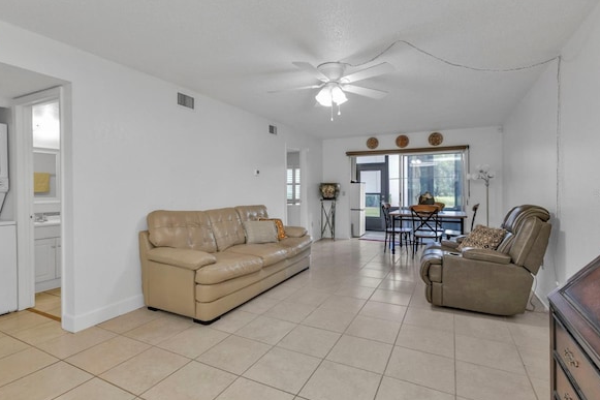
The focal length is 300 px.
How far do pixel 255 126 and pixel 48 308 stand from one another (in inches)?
141

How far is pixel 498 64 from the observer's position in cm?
304

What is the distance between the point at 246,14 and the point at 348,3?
2.37 ft

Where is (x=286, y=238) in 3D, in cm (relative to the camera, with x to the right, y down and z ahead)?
(-20, 57, 452)

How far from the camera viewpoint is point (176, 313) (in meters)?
2.99

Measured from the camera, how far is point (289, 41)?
8.20ft

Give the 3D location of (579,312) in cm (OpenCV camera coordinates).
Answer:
(107, 43, 116)

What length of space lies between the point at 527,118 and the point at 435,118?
1522 mm

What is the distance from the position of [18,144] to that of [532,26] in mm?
4882

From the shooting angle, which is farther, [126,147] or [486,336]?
[126,147]

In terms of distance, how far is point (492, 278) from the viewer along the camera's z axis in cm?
293

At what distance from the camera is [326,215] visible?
25.1ft

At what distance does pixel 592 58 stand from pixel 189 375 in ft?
11.8

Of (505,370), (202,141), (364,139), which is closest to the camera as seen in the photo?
(505,370)

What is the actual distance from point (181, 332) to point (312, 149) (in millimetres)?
5199

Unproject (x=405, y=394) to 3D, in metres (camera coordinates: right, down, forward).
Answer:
(0.64, 1.17, 1.86)

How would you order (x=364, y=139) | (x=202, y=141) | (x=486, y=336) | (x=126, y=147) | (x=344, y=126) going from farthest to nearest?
(x=364, y=139), (x=344, y=126), (x=202, y=141), (x=126, y=147), (x=486, y=336)

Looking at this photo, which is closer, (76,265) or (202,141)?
(76,265)

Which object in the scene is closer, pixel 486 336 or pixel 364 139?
pixel 486 336

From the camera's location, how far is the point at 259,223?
4295 millimetres

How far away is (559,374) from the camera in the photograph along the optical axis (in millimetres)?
1335

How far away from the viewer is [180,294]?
2871 mm

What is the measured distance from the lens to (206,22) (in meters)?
2.23
